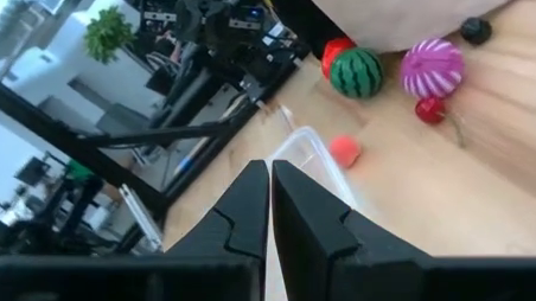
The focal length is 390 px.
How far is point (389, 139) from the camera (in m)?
0.380
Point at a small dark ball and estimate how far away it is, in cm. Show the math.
Pixel: (474, 27)
Edges: (466, 20), (486, 41)
Span in the image = √((486 - 466)² + (41 - 20)²) = 29 px
Physical span ≈ 2.7 cm
Distance from the camera = focal length · physical span / span in the image = 390 · 2.7 / 29 = 36.3 cm
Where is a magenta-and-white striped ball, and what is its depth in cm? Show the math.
Pixel: (433, 61)
Edges: (432, 39), (432, 95)
Span in the image = 95 - 39 = 56 px
Physical span ≈ 5.1 cm
Distance from the camera = focal length · physical span / span in the image = 390 · 5.1 / 56 = 35.5 cm
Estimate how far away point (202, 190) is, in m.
0.729
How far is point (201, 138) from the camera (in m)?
0.851
